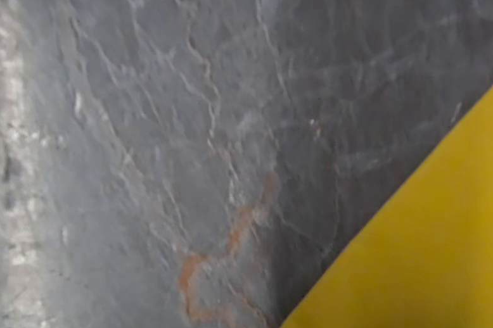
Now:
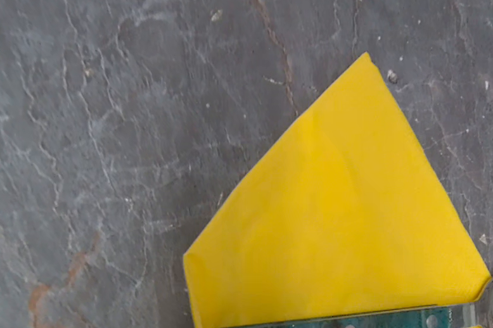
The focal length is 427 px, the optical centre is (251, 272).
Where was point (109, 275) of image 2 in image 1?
[285, 239]
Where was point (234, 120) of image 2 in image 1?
out of view
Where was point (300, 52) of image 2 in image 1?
out of view
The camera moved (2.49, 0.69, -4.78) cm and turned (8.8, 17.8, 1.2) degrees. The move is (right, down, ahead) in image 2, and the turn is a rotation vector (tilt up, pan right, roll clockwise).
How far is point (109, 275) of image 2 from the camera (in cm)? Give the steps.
Same point in image 1: (285, 239)
Lens distortion: small
Without the rotation = (285, 239) rotated by (-8.8, -17.8, -1.2) degrees = (150, 306)
Shift in x = 150 - 109 = 41 px
Pixels from centre = 150 - 251 = -101 px
Depth = (focal length · move right - pixels from centre · move ahead) / shift = (427 · 2.49 - (-101) · (-4.78)) / 41 = (1063.23 - 482.78) / 41 = 580.45 / 41 = 14.2 cm
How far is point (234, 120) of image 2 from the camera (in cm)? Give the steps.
Same point in image 1: out of view, so can't triangulate
Depth ≈ 16.0 cm
